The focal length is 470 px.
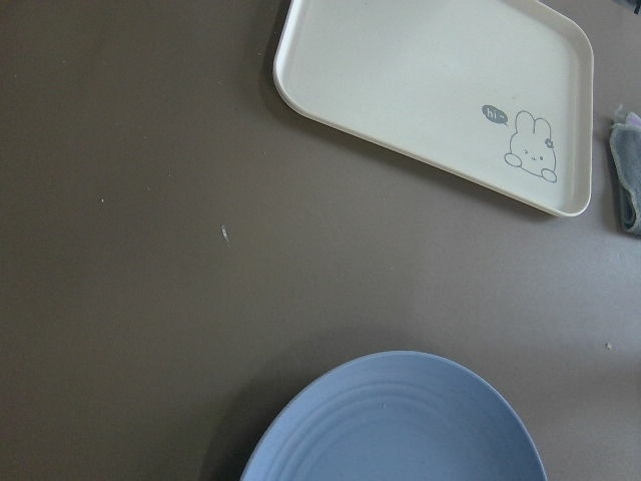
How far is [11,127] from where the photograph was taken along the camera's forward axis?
11.05 inches

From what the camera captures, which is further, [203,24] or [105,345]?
[203,24]

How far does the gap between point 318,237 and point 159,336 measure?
0.410 ft

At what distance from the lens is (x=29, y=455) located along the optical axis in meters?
0.25

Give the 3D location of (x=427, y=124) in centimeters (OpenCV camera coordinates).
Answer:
(8.9, -9.9, 39.1)

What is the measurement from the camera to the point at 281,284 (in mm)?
317

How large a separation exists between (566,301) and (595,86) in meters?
0.24

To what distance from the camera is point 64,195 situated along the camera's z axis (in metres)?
0.28

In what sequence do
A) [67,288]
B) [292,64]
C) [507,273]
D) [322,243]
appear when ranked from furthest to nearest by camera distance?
[507,273]
[292,64]
[322,243]
[67,288]

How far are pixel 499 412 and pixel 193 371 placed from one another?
0.686 ft

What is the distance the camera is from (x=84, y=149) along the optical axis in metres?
0.29

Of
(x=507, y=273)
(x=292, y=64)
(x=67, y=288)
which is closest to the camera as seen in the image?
(x=67, y=288)

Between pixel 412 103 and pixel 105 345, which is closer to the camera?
pixel 105 345

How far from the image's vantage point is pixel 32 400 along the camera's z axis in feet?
0.83

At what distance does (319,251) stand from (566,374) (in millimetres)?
233

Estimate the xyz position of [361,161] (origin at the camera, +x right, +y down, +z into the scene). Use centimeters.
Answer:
(3.1, -6.3, 36.2)

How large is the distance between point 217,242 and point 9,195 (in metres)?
0.12

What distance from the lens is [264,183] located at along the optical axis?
330 millimetres

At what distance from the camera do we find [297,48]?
36.3 cm

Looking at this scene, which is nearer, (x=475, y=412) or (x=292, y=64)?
(x=475, y=412)

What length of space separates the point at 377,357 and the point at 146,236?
16.4 centimetres

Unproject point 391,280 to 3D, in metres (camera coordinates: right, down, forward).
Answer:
(0.052, 0.027, 0.347)

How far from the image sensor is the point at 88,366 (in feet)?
0.87
